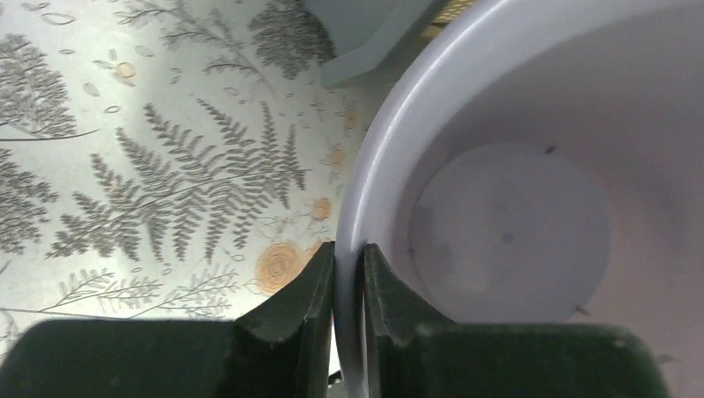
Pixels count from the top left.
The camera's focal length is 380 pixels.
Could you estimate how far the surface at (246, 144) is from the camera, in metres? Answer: 0.247
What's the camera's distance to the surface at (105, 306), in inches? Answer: 8.0
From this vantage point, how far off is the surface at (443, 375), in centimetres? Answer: 3.4
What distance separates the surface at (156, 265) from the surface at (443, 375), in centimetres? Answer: 22.2
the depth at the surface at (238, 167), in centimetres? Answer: 24.6
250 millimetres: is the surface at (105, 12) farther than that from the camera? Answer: No
